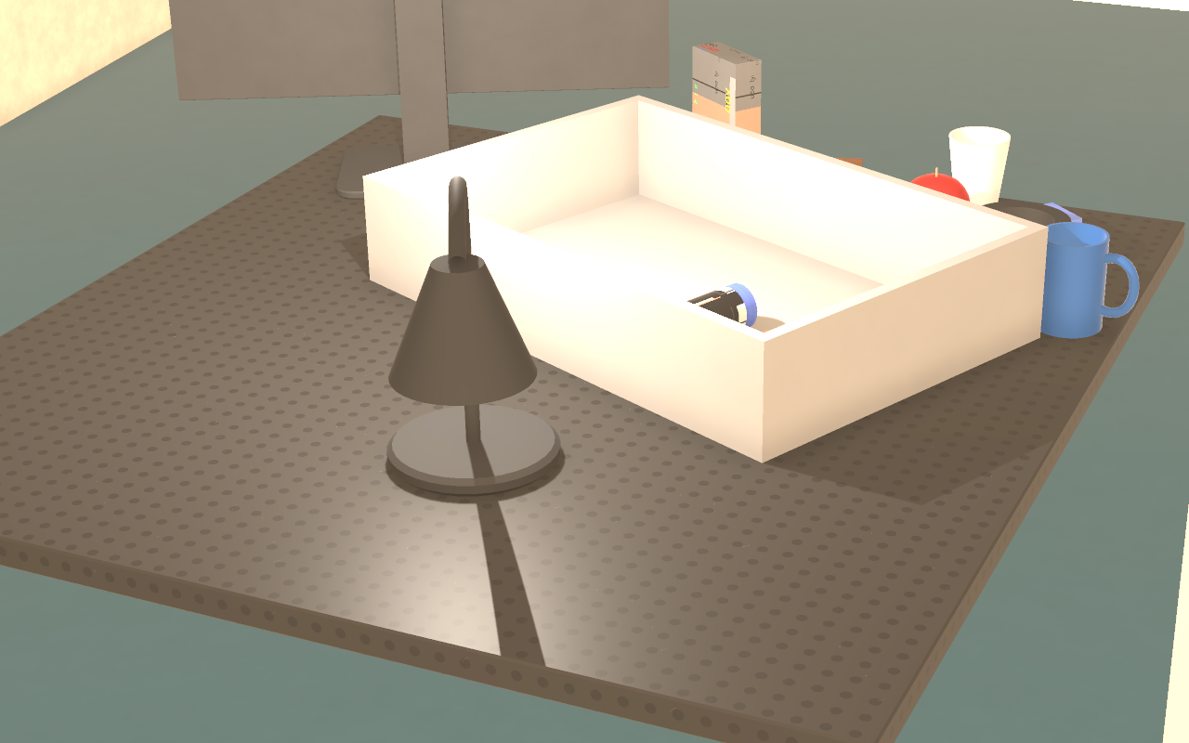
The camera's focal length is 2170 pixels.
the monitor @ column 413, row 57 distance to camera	2.58 m
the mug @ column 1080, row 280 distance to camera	2.16 m
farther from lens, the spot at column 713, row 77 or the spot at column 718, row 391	The spot at column 713, row 77
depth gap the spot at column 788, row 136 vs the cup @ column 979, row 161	3.12 m
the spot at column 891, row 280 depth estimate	2.31 m
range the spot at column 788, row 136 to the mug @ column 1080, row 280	3.48 m
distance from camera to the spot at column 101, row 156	5.57 m
